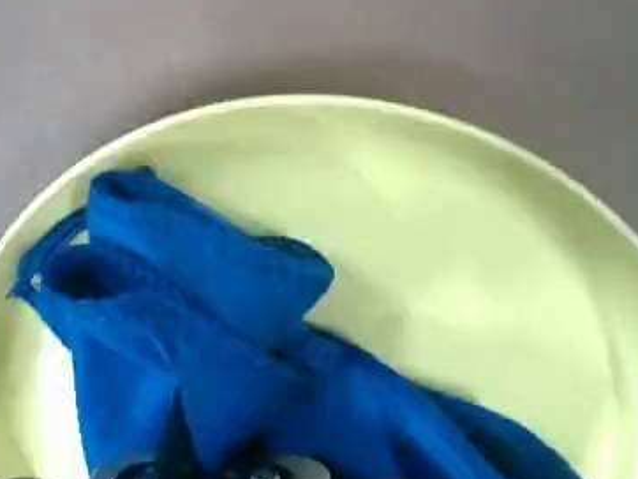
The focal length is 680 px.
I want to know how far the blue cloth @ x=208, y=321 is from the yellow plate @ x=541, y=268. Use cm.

Around 8.3cm

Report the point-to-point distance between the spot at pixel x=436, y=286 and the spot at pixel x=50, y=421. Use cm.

Around 11.6cm

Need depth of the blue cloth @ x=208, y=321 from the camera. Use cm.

Around 13.6cm

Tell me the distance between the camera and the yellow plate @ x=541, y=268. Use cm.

Around 17.0cm

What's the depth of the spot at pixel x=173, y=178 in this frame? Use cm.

Around 16.3cm

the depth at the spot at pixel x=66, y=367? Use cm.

Around 18.8cm

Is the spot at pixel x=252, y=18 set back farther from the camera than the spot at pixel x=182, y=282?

Yes

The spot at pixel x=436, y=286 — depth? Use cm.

Around 17.4cm

